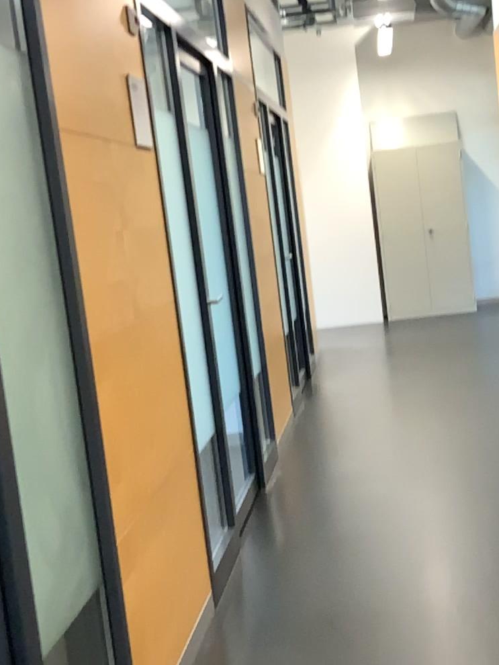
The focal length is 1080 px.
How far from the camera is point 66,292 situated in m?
2.56

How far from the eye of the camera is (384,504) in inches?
185

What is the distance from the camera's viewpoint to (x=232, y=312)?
4.60 m

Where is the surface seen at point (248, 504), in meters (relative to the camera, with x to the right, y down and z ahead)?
(0.00, 0.74, 4.66)

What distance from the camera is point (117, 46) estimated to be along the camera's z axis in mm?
3239

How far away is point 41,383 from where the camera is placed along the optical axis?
2372mm

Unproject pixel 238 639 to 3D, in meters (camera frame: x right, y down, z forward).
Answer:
(-0.04, 0.98, 3.45)

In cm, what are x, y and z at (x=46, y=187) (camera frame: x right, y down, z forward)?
(-46, -33, 251)

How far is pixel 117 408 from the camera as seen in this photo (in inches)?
111

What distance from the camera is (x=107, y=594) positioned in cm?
263

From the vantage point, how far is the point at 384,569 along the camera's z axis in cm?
390

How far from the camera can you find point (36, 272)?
2.44 m
